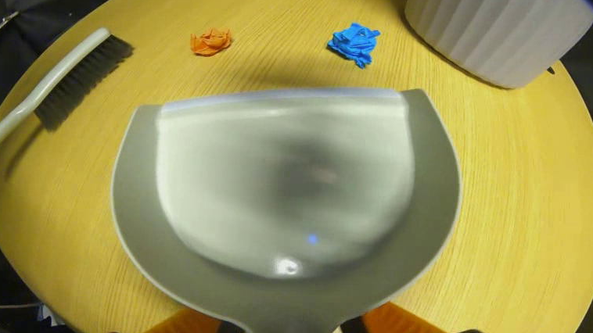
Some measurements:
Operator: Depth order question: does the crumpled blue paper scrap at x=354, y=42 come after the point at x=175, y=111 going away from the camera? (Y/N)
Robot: Y.
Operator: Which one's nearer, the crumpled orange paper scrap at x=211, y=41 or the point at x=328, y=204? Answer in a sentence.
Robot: Between the crumpled orange paper scrap at x=211, y=41 and the point at x=328, y=204, the lens is nearest to the point at x=328, y=204.
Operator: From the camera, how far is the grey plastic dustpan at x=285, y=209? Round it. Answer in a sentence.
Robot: In this image, the depth of the grey plastic dustpan at x=285, y=209 is roughly 0.15 m.
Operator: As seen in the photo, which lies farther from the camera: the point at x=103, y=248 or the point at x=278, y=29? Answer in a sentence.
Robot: Of the point at x=103, y=248 and the point at x=278, y=29, the camera is farther from the point at x=278, y=29.
